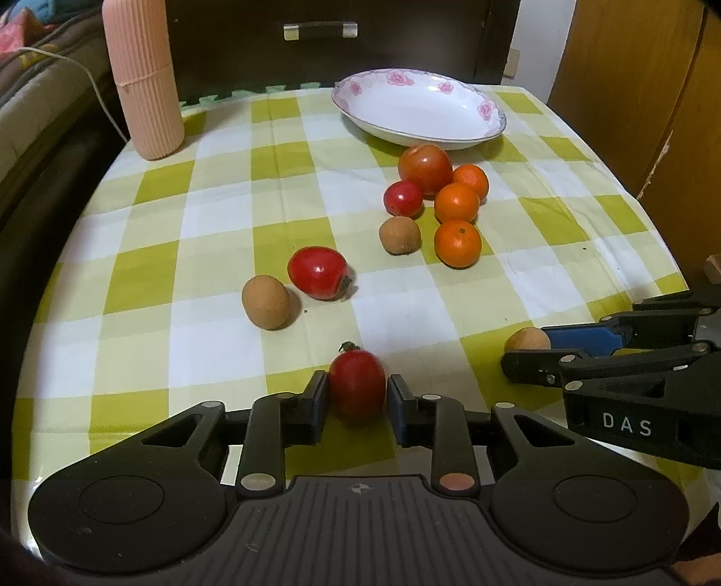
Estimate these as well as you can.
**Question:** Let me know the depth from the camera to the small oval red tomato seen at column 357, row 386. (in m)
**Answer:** 0.143 meters

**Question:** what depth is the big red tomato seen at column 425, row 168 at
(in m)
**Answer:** 0.235 meters

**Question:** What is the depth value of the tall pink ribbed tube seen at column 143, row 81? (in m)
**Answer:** 0.204 meters

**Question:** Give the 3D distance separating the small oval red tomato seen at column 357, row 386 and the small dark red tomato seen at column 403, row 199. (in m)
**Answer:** 0.148 meters

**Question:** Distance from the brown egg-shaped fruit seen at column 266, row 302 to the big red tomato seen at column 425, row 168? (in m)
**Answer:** 0.154 meters

